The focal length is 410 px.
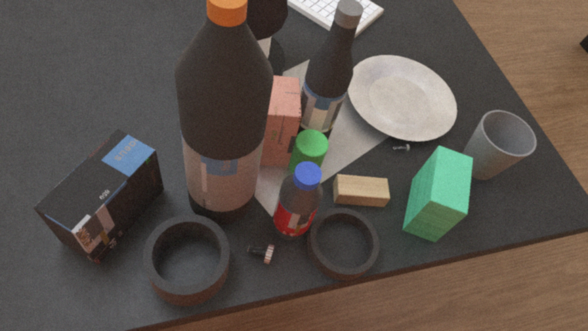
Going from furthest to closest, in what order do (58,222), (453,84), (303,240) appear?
(453,84) → (303,240) → (58,222)

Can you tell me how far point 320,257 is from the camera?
512 mm

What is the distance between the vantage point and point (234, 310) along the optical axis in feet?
1.63

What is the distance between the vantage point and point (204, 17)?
752mm

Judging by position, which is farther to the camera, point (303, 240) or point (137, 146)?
point (303, 240)

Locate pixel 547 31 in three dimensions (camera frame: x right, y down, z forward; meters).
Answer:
(1.468, -0.777, 2.377)

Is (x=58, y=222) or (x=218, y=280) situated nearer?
(x=58, y=222)

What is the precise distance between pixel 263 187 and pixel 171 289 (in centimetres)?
19.4

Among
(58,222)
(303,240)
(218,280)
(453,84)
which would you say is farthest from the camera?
(453,84)

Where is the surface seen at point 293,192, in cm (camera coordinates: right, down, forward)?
(0.0, 3.0, 45.9)

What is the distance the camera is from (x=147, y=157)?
1.539 ft

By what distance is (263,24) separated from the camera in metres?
0.56

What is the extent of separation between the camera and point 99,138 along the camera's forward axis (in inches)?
22.83

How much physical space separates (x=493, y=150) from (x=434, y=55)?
0.29 meters

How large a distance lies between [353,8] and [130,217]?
35.9cm

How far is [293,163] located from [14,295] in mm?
365

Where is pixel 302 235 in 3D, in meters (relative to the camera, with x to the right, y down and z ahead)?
(0.011, 0.092, 0.540)

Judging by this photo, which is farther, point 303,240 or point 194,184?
point 303,240

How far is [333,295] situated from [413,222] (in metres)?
0.86

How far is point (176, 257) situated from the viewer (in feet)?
1.66

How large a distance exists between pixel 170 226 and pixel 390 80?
0.46m

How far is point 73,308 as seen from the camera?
0.46 m

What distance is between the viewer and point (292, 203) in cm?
46.6
